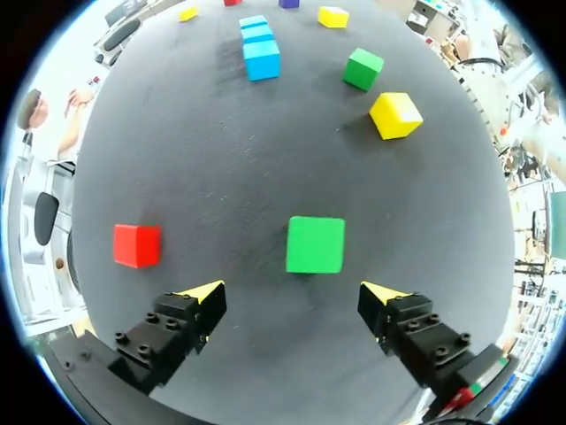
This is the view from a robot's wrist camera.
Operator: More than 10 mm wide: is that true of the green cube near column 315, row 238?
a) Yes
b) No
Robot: a)
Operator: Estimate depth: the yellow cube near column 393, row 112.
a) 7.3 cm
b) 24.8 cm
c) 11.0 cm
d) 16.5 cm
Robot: c)
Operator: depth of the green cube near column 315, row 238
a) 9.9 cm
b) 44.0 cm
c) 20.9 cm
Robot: a)
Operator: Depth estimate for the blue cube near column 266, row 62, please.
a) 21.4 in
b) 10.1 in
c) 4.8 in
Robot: c)
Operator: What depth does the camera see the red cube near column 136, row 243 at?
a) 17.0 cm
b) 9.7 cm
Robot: b)
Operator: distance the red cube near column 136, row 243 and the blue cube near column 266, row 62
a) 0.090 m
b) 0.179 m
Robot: b)
